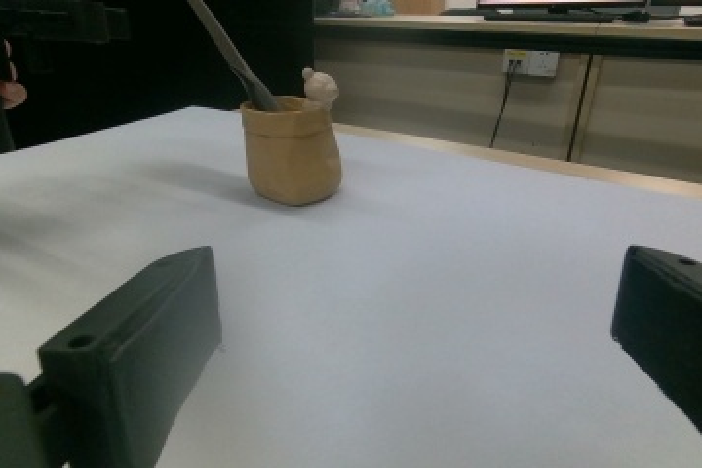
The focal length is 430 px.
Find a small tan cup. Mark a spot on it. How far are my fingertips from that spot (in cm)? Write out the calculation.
Where the fingertips would meet: pixel (411, 258), depth: about 11.2 cm
Small tan cup: pixel (293, 158), depth: about 34.2 cm
Ahead = object depth - fingertip depth = 34.2 - 11.2 = 23.0 cm
Right of the fingertips: about -7.7 cm
Down from the fingertips: about -6.7 cm
Distance = sqrt(ahead^2 + right^2 + down^2) = sqrt(23.0^2 + (-7.7)^2 + (-6.7)^2) = 25.2 cm
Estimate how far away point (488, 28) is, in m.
1.333
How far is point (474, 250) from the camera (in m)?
0.298
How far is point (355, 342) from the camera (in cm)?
22.1
